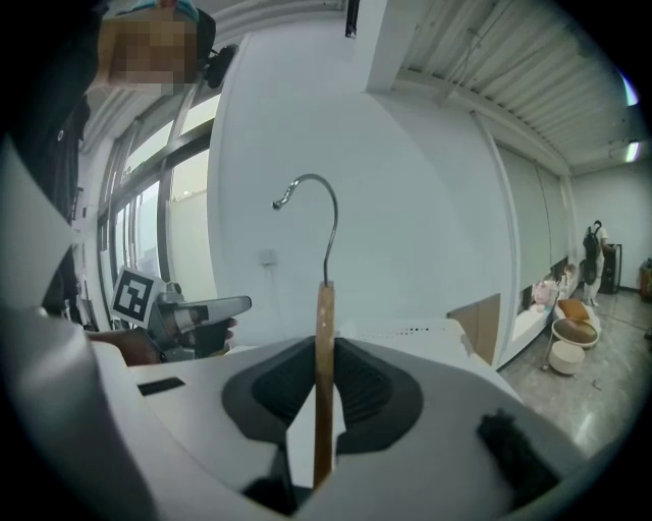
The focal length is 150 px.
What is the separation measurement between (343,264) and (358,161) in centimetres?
61.7

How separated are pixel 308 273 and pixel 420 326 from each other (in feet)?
1.95

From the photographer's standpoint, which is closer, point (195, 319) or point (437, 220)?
point (195, 319)

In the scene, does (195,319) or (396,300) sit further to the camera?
(396,300)

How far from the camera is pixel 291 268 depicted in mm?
835

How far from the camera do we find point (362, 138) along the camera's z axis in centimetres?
80.2

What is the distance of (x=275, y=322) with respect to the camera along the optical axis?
2.775ft

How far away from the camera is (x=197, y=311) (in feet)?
0.54

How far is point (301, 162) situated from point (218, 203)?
56.4cm

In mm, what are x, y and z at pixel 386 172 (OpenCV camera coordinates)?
(344, -530, 815)

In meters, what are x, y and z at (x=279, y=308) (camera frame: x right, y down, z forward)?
(-0.286, 0.278, 0.843)

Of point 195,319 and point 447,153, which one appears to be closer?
point 195,319

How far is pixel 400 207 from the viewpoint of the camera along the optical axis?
2.705ft

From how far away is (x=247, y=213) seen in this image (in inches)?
32.20

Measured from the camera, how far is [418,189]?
0.82 metres

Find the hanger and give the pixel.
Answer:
(322, 336)

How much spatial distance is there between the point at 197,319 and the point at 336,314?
2.461 ft

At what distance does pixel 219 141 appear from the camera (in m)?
0.78
